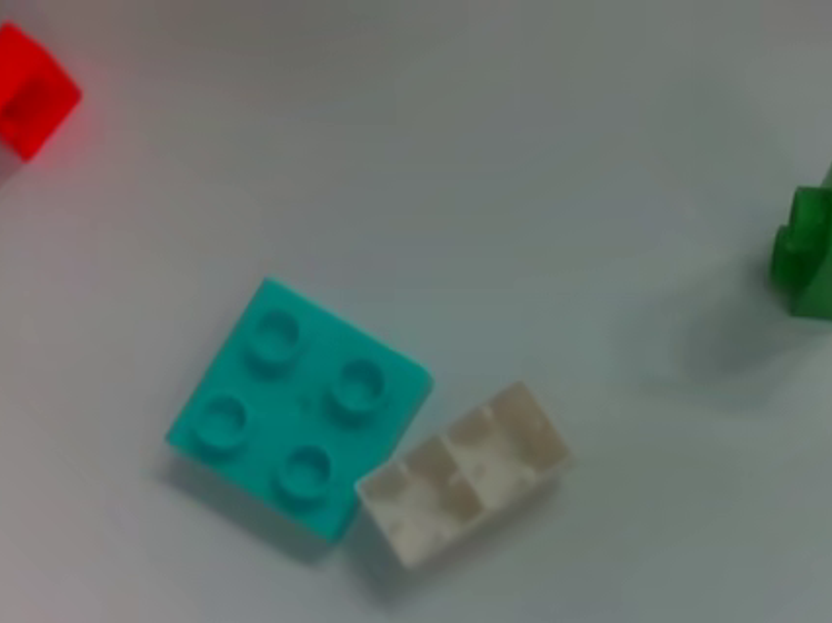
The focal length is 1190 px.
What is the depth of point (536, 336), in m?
0.196
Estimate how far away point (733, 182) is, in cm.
19.8
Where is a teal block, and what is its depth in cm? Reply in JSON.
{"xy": [295, 416], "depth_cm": 18.7}
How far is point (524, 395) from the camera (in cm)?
18.2
